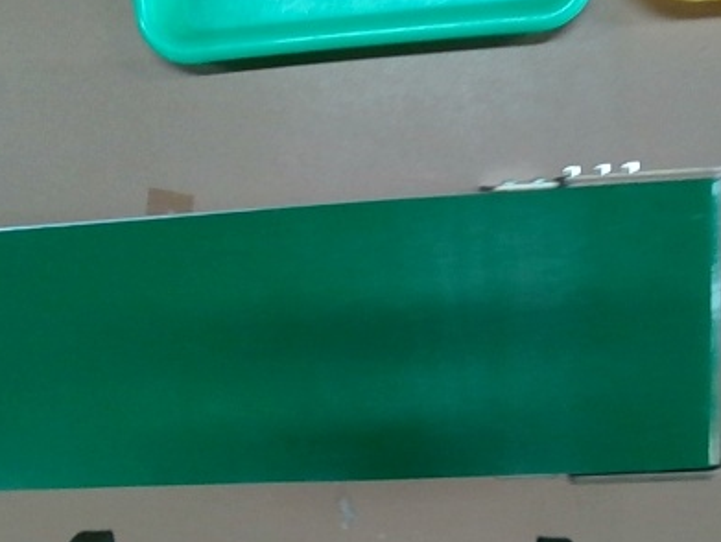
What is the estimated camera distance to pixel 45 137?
44.7 centimetres

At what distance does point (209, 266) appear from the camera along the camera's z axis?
37.3 centimetres

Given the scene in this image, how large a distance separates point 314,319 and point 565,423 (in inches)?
5.52

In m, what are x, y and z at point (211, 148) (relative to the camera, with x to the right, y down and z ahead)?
(-0.090, -0.074, 0.436)

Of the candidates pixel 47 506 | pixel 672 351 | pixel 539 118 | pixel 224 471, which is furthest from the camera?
pixel 47 506

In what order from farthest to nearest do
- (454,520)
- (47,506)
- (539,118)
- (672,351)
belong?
(47,506)
(454,520)
(539,118)
(672,351)

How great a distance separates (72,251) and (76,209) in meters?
0.082

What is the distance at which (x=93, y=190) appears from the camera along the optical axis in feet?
1.472

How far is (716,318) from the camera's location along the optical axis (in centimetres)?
35.4

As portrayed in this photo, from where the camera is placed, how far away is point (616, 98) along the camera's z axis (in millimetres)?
405

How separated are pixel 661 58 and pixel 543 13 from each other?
0.075 metres

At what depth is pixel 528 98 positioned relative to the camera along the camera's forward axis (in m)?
0.411

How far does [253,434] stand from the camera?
38.2 cm

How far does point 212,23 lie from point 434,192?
0.536 ft

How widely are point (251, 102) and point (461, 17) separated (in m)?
0.131

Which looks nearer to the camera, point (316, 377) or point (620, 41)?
point (316, 377)

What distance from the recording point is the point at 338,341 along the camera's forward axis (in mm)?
371

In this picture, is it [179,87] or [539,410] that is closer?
[539,410]

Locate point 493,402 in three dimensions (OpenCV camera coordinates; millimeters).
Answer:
(69, 68, 366)

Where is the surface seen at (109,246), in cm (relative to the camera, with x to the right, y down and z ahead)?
(-13.1, -1.3, 37.7)

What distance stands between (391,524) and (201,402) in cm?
15.8

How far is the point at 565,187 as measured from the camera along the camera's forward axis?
1.139 feet

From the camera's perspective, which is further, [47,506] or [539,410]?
[47,506]
